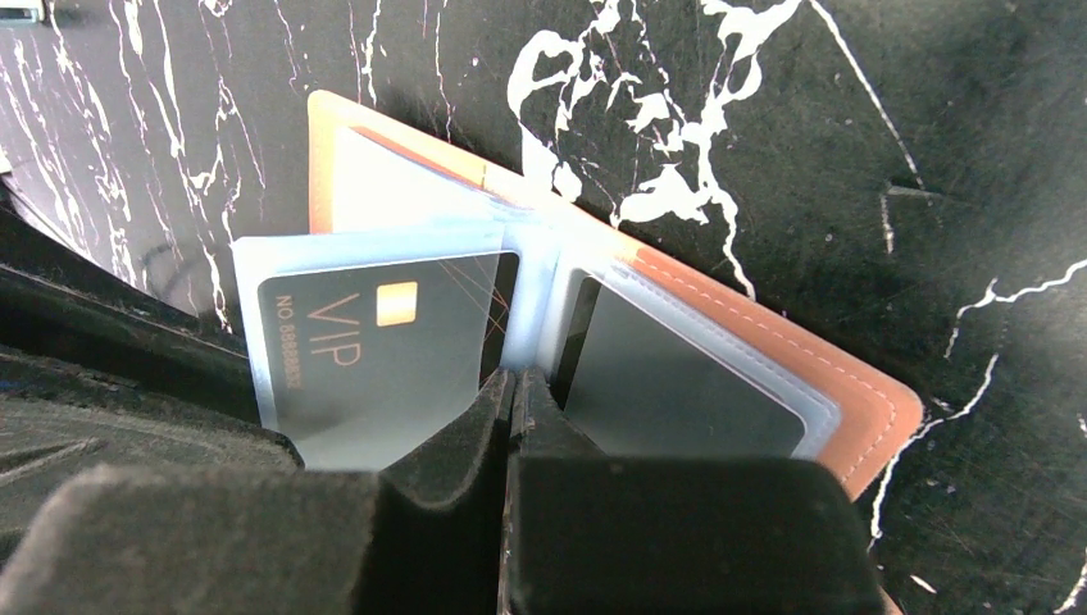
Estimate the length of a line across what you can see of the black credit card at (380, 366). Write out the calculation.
True size ≈ 5.2 cm
Edges: (271, 378), (501, 353)
Size in pixels = √((501 - 271)² + (378 - 353)²) = 231 px
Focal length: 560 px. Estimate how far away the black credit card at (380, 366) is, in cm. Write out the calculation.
Depth = focal length × true size / size in pixels = 560 × 5.2 / 231 = 12.6 cm
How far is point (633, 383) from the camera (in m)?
0.121
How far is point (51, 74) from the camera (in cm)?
31.9
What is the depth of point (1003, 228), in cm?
8.0
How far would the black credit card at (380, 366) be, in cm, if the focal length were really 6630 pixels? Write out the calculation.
Depth = focal length × true size / size in pixels = 6630 × 5.2 / 231 = 149.2 cm
